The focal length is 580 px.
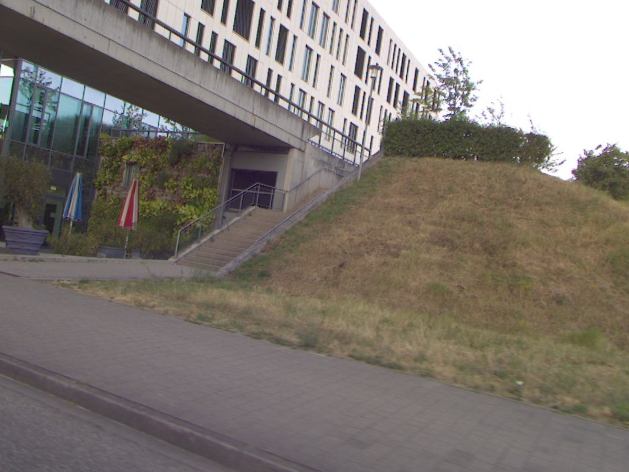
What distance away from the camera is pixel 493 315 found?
44.2ft

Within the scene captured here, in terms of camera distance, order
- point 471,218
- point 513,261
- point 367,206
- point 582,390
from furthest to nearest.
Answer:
1. point 367,206
2. point 471,218
3. point 513,261
4. point 582,390

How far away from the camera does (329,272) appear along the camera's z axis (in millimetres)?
15500

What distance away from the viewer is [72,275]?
12.1 meters

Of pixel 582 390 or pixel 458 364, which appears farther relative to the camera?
pixel 458 364

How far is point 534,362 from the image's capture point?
8.71 meters

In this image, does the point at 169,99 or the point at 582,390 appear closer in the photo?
the point at 582,390

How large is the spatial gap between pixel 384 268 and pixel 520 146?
10.0 metres

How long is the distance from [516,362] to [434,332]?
1.96 m

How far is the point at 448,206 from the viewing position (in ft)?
63.1

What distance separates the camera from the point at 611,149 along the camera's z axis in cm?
2430

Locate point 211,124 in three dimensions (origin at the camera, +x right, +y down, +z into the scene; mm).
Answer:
(-3920, -4098, 21852)

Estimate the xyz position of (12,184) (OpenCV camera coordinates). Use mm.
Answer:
(-8966, -1455, 16815)

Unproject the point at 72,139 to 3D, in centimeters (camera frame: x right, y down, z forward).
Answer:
(-1289, -496, 3026)

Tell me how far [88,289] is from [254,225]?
11.3 m

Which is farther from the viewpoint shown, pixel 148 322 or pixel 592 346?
pixel 592 346

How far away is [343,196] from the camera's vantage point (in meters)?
20.6

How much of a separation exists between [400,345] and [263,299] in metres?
4.70

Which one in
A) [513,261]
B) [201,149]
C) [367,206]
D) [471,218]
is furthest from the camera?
[201,149]

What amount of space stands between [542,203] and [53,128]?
85.2 ft

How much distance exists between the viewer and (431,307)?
1386 centimetres

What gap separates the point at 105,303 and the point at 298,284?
6.74 metres

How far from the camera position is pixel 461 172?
21.9 metres
